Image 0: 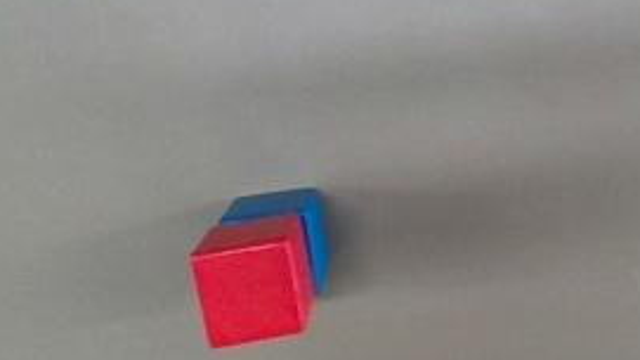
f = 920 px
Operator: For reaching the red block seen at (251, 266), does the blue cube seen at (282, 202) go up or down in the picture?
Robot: down
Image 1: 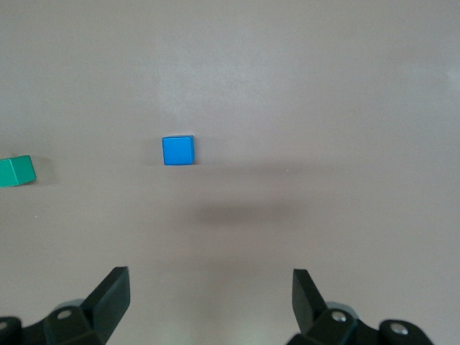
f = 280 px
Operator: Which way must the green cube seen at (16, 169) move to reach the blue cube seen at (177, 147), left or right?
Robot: right
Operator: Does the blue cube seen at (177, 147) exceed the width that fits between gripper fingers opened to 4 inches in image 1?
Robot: No.
